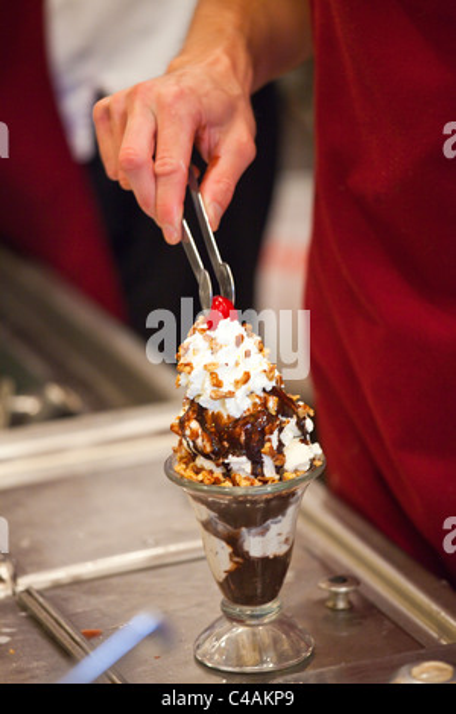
[INFO] range to pixel [265, 70]: 1.247 meters
[INFO] estimated depth of the metal tongs @ [212, 252]: 1.078 meters
[INFO] 3D distance between pixel [447, 140] and the metal tongs @ [212, 252]: 0.163 meters
[INFO] more distant of pixel [447, 140] / pixel [323, 315]: Pixel [323, 315]
[INFO] distance between pixel [332, 12] and pixel [323, 315]: 0.232 meters
[INFO] pixel [332, 12] distance to camera: 1.138 meters
